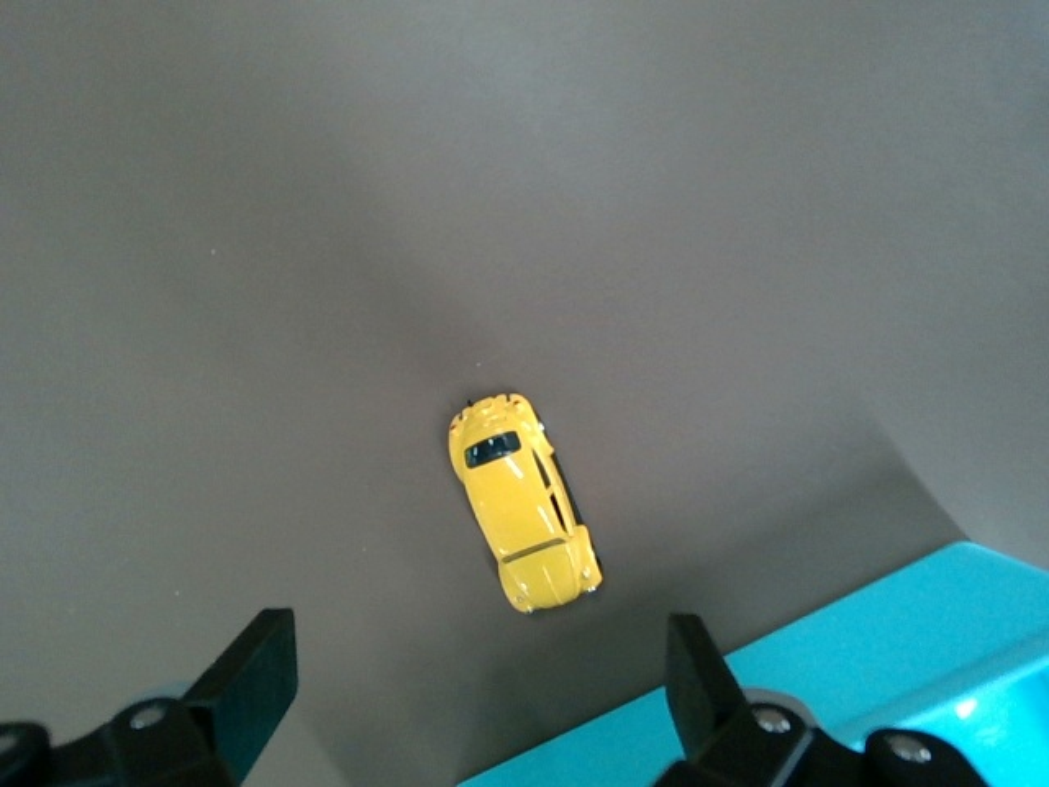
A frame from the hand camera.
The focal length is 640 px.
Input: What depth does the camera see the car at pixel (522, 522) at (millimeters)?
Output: 287 mm, roughly.
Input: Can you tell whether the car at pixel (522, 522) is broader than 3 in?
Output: No.
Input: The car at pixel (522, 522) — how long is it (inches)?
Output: Approximately 4.1 in.
